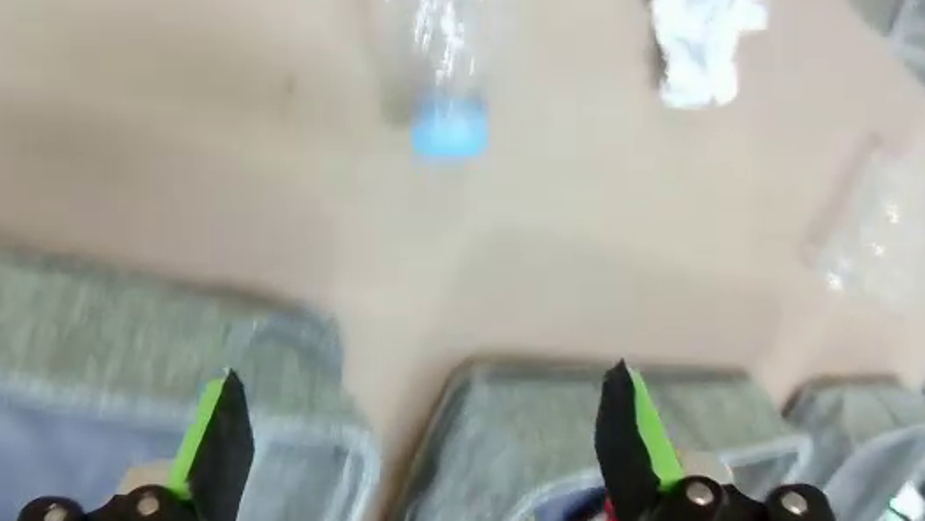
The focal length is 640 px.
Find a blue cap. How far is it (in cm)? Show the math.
Position in the image: (452, 129)
Edge pixels: (414, 128), (486, 128)
Apparent size = 486 − 414 = 72 px
Actual size ≈ 2.9 cm
Distance = focal length × actual size / apparent size = 640 × 2.9 / 72 = 25.8 cm
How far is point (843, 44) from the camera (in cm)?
33.8
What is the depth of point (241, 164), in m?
0.270
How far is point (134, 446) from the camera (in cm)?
30.8
